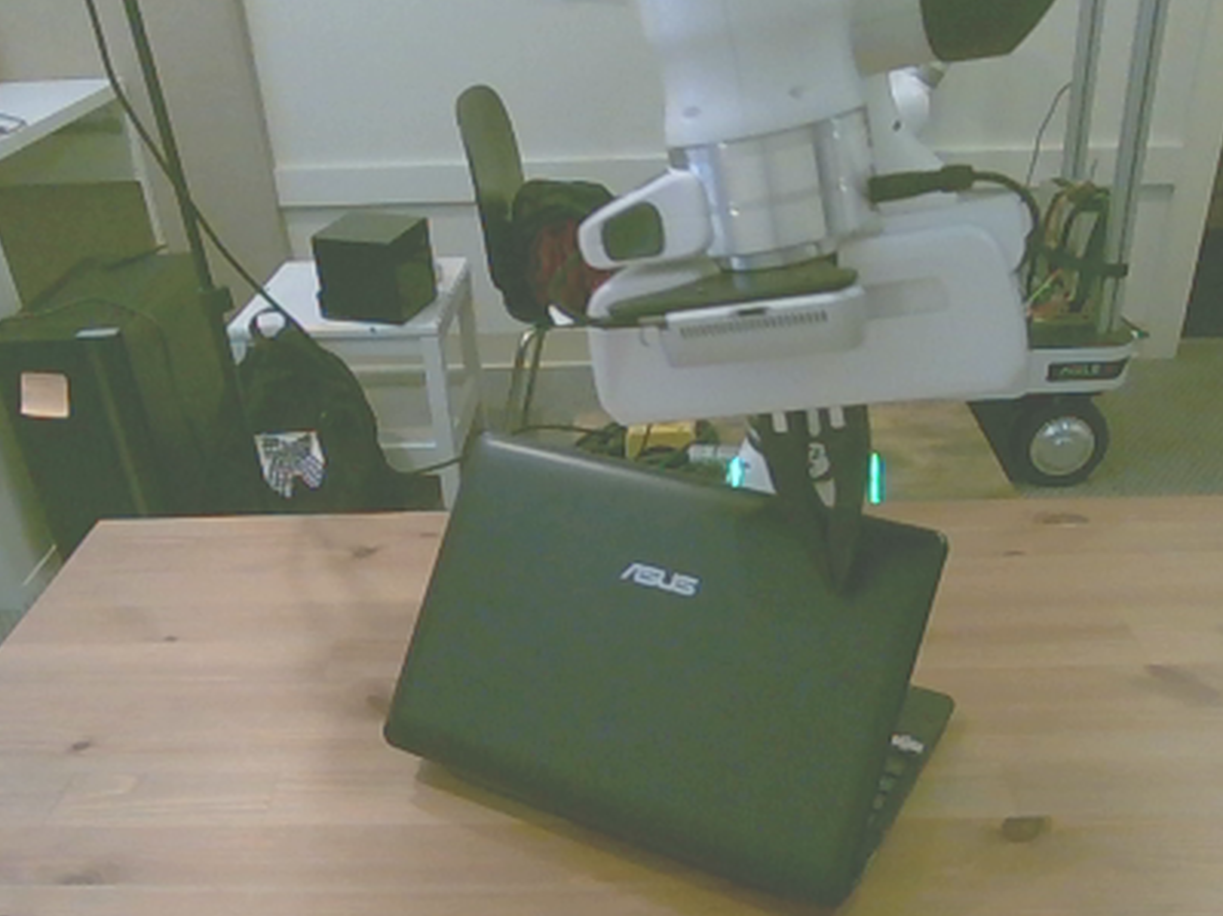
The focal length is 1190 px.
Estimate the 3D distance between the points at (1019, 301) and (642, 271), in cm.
16.0
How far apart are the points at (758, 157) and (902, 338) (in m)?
0.10
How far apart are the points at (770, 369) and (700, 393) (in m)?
0.04
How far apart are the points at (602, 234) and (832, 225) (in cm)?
10.0
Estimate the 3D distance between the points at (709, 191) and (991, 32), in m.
0.15
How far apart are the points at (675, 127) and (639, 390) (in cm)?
12.2
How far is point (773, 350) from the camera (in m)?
0.53
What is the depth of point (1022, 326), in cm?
49.4
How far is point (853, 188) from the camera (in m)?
0.48
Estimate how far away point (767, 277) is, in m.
0.50
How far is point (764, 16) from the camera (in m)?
0.45
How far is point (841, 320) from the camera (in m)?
0.52
